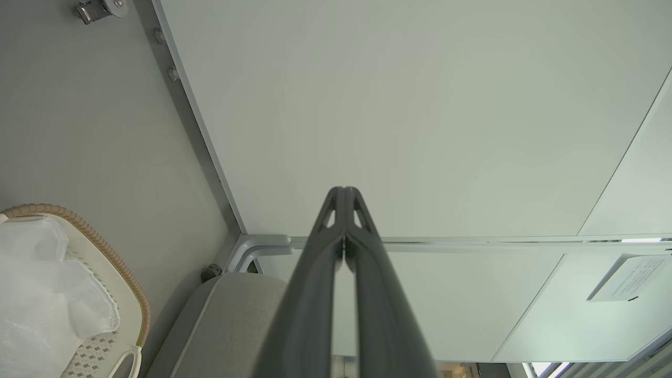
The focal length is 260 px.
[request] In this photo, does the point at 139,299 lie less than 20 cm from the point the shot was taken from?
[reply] No.
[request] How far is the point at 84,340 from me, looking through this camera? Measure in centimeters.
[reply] That's 38.4 cm.
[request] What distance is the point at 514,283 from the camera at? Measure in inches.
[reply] I'd say 37.6 in.
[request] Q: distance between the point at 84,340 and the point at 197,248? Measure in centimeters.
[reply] Around 38.8 cm.
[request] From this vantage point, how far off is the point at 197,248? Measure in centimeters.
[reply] Roughly 76.9 cm from the viewpoint.
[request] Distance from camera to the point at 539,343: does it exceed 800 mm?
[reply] Yes.
